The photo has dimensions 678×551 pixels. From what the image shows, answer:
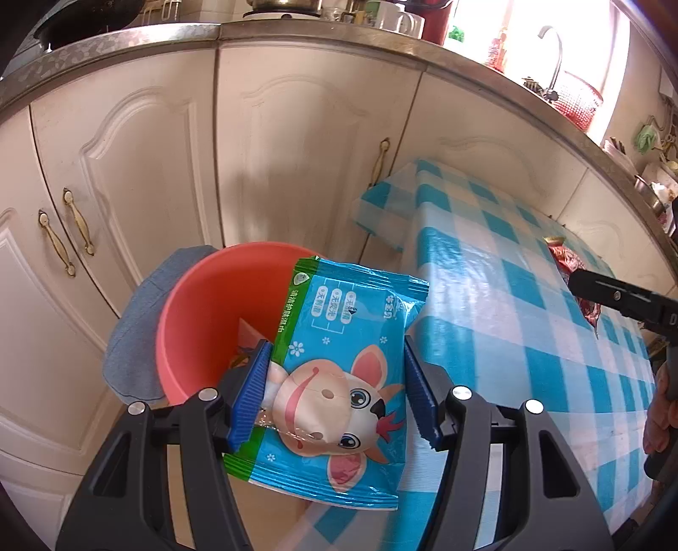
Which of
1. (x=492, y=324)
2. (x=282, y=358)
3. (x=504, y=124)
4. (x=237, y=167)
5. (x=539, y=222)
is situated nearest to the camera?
(x=282, y=358)

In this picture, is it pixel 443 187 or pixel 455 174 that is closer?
pixel 443 187

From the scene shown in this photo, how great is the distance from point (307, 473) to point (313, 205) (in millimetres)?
570

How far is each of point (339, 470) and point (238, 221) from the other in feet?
2.322

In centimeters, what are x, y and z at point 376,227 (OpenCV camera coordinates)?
(8.6, -10.5, 53.8)

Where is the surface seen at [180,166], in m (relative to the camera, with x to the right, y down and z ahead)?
(-0.333, -0.237, 0.451)

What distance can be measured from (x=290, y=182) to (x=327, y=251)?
8.30 inches

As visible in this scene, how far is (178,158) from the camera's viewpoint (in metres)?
0.432

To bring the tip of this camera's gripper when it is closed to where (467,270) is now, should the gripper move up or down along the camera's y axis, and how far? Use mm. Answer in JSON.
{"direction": "up", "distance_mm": 41}

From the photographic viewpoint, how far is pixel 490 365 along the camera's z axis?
14.9cm

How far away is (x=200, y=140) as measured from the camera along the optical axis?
475 millimetres

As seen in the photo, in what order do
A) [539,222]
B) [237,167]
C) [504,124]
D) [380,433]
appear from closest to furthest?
[380,433]
[504,124]
[539,222]
[237,167]

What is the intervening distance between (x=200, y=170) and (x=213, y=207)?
134 mm

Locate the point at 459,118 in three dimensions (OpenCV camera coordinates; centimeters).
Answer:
(22.5, -28.8, 36.7)

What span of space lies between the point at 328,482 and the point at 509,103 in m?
0.549

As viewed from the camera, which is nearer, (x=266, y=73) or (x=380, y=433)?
(x=380, y=433)

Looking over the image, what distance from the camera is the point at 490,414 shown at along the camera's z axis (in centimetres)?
6.1

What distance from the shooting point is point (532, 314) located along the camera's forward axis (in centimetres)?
19.5

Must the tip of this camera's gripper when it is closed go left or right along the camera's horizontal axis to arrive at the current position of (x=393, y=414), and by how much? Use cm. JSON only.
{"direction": "right", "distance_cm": 2.4}

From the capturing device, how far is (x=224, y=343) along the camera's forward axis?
0.355 m

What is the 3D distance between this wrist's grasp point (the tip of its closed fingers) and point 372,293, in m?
0.032

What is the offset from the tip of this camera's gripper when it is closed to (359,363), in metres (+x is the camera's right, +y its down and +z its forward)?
(0.011, 0.003, -0.021)

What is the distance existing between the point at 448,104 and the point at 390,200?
0.228m

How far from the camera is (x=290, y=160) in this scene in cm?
52.3

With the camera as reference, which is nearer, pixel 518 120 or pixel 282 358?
pixel 282 358

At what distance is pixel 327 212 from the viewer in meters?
0.598

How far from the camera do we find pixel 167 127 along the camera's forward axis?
0.359m
